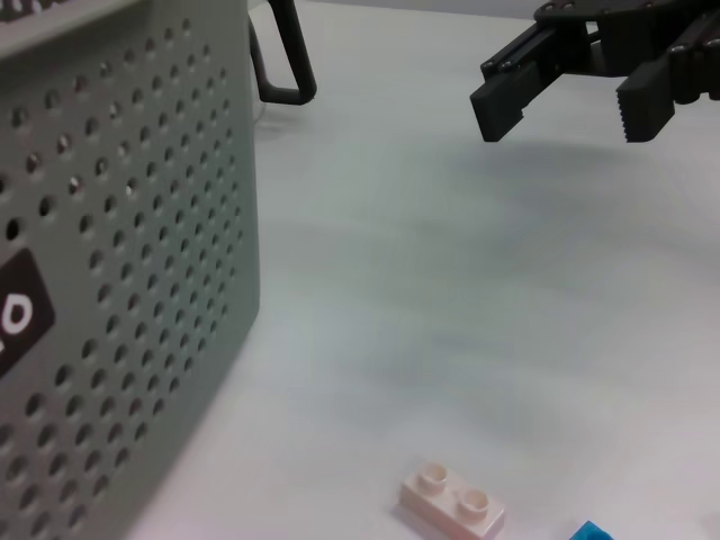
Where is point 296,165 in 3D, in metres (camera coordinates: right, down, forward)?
(-0.036, -0.070, 0.438)

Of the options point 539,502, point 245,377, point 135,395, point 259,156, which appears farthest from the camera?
point 259,156

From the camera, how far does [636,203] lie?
0.397 meters

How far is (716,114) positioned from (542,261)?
0.832 ft

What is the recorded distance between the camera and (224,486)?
0.238 m

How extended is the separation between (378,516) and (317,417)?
4.8 cm

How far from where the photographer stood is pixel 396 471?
9.53 inches

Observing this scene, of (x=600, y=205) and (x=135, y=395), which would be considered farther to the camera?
(x=600, y=205)

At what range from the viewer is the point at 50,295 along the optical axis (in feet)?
0.513

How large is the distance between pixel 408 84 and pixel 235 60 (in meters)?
0.345

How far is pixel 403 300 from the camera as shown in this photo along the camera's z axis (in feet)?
1.056

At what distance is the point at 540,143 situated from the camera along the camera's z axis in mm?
462

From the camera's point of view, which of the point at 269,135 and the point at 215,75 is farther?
the point at 269,135

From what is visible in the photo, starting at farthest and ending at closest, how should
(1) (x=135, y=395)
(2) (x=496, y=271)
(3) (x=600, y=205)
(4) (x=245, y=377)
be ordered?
(3) (x=600, y=205) → (2) (x=496, y=271) → (4) (x=245, y=377) → (1) (x=135, y=395)

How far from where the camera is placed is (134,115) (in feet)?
0.579

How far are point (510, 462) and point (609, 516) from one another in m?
0.036

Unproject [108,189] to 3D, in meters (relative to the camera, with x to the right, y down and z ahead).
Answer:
(-0.061, -0.021, 0.171)

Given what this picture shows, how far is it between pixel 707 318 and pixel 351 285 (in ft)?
0.532

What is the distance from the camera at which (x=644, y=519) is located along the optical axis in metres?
0.227

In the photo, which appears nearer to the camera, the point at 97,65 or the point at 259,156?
the point at 97,65

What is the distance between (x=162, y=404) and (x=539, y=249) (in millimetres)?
218

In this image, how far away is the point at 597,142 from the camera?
46.4 centimetres

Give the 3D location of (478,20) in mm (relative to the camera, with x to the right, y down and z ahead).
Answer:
(128, -258, 701)
